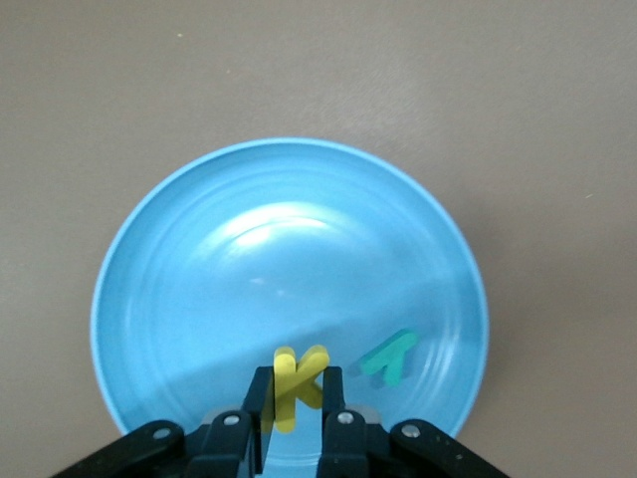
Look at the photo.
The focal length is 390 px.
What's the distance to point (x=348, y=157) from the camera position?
189 millimeters

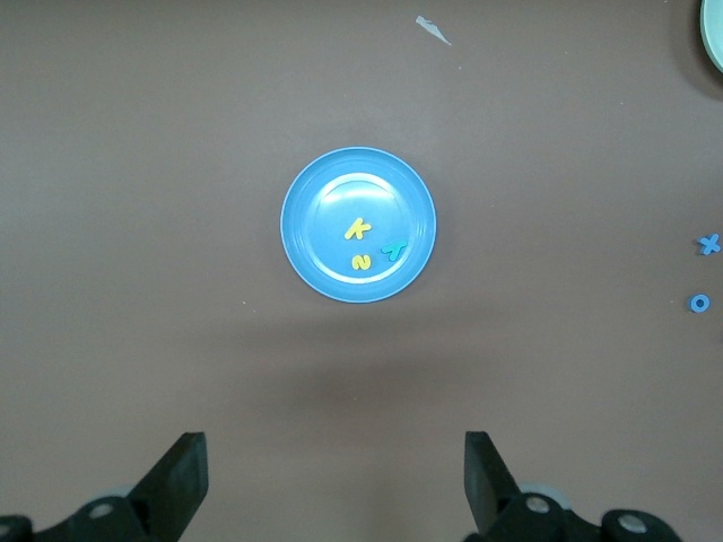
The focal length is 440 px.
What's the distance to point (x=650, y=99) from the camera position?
562 millimeters

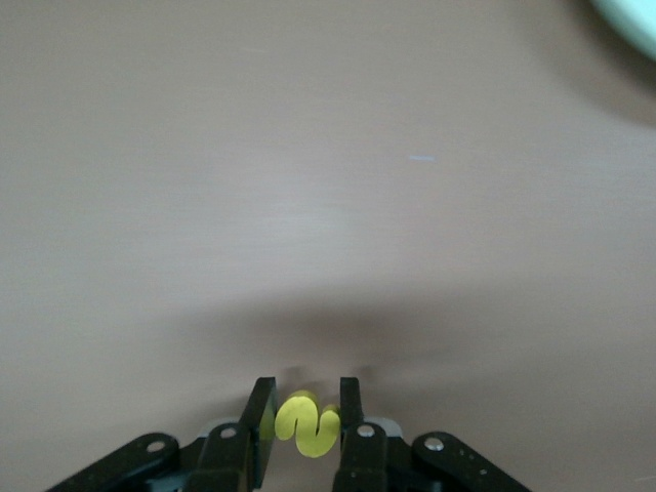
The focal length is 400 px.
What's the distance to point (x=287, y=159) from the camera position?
192 millimeters

